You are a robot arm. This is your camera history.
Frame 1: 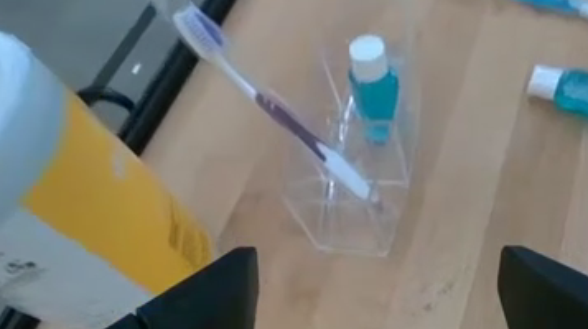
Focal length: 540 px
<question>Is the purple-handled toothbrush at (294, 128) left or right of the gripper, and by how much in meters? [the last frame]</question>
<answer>Estimate: 0.032 m to the left.</answer>
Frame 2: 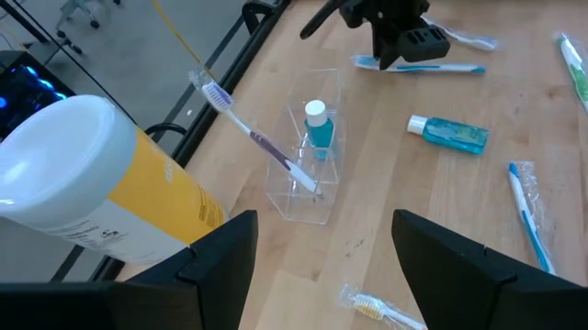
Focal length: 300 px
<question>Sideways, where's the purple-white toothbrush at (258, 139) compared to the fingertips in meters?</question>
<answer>0.052 m to the left.</answer>
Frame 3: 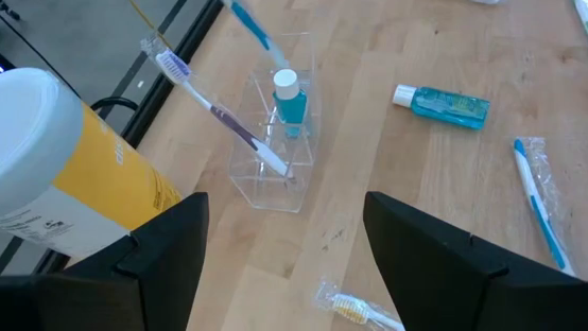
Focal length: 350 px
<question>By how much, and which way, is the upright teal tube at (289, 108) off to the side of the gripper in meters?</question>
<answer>0.026 m to the right, more or less.</answer>
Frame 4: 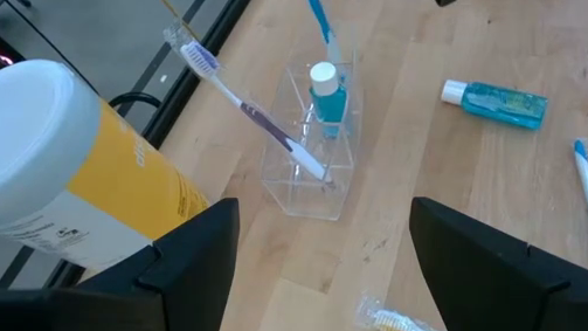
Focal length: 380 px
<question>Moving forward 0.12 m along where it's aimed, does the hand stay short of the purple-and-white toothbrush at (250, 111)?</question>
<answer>Yes</answer>
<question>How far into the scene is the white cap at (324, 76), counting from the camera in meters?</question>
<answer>The camera is 0.326 m from the white cap at (324, 76).</answer>
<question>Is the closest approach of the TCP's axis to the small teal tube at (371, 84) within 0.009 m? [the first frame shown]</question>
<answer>No</answer>
